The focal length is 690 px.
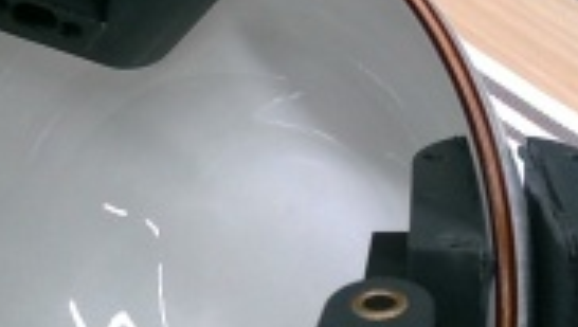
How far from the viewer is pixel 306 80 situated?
0.12 metres

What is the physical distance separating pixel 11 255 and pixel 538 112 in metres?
0.27

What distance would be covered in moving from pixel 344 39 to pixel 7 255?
8.0 centimetres

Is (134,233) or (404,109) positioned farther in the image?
(134,233)

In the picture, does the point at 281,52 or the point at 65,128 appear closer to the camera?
the point at 281,52

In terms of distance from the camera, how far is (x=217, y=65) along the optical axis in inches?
5.09

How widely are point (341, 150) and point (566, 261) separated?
6.4 centimetres

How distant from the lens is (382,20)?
97 millimetres

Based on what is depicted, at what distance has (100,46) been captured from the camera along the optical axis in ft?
0.34

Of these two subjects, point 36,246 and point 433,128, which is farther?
point 36,246

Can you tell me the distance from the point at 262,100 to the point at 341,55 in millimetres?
25

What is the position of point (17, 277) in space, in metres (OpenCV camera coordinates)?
(-0.050, 0.021, 0.144)

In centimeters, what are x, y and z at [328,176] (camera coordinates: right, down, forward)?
(0.8, 0.2, 12.7)

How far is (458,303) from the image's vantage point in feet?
0.21

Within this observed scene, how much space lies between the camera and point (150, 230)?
144mm

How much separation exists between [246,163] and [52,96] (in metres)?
0.04

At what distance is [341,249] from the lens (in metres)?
0.13

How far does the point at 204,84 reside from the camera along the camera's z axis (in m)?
0.13

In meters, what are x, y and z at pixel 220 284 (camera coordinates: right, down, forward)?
(-0.012, 0.023, 0.139)

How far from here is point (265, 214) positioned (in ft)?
0.44

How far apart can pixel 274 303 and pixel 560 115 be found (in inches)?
10.05
